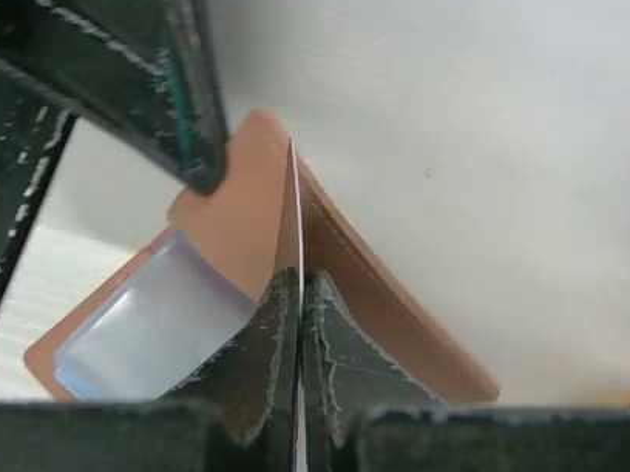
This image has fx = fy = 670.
Pick the nearer of the point at 261,391 and the point at 538,138. Answer in a sentence.

The nearer to the camera, of the point at 261,391 and the point at 538,138, is the point at 261,391.

I need to know which of the point at 164,161 and the point at 497,372 is farther from the camera. Answer in a sentence.

Comparing the point at 164,161 with the point at 497,372, the object at greater depth is the point at 497,372.

What's the 3D distance the point at 497,372 to the point at 513,164 (mm)? A rough figure will do. Answer in a sentence.

The direct distance between the point at 497,372 and the point at 513,164 works out to 87 millimetres.

What's the depth to the point at 490,5 (mm)? A rough figure will do. Answer in a sentence.

Seen from the camera, the point at 490,5 lies at a depth of 304 millimetres.

what depth is the point at 513,164 at
Answer in mm. A rough figure will do. Answer in a sentence.

Along the camera's viewing axis, the point at 513,164 is 282 millimetres out.

The point at 490,5 to the point at 579,165, how far (mm)? A rough figure will do. Answer in a sentence.

distance from the point at 490,5 to the point at 579,165 is roughly 85 millimetres

Estimate the camera's range to the point at 579,165. Answer in mm. A rough figure will do. Answer in a sentence.

The point at 579,165 has a depth from the camera of 286 millimetres.

